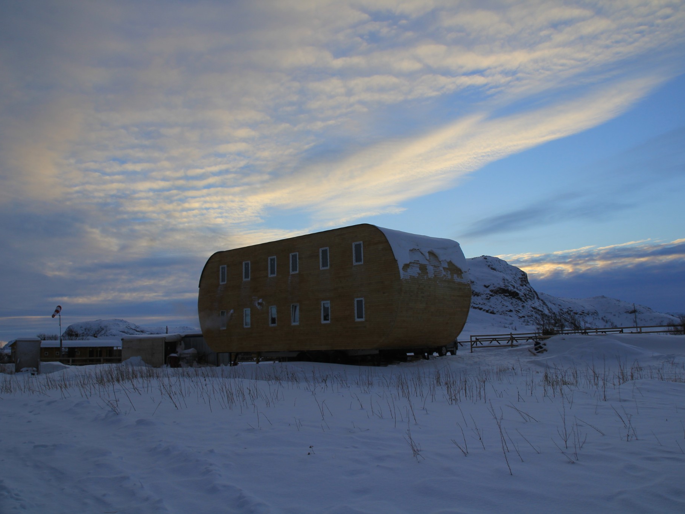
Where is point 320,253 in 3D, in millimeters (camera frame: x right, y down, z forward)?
(-1203, -149, 27672)

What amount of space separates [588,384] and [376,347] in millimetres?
13512

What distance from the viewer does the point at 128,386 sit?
44.7ft

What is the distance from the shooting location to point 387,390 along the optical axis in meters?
13.3

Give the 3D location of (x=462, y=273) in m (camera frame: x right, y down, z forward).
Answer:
(7.04, 0.99, 28.78)

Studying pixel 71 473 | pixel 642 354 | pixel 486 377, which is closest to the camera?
pixel 71 473

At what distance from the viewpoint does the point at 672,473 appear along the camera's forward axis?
190 inches

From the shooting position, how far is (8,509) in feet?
14.6

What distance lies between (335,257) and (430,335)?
22.4 feet

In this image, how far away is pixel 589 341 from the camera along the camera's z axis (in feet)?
85.4

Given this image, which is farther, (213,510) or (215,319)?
(215,319)

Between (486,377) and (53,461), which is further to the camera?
(486,377)

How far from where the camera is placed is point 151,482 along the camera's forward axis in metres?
5.31

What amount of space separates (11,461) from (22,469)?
1.69ft

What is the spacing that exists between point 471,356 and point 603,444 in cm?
2396

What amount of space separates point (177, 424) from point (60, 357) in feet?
160

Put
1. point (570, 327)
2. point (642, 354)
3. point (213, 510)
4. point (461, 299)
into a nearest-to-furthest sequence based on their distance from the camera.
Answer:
point (213, 510) < point (642, 354) < point (461, 299) < point (570, 327)

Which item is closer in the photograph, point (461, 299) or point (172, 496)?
point (172, 496)

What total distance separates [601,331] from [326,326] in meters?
25.3

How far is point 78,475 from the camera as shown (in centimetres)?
564

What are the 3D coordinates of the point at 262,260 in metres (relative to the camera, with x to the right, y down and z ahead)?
(-4.91, 0.23, 30.63)

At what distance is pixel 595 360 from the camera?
22.8 metres

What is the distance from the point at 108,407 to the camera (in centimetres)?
1004
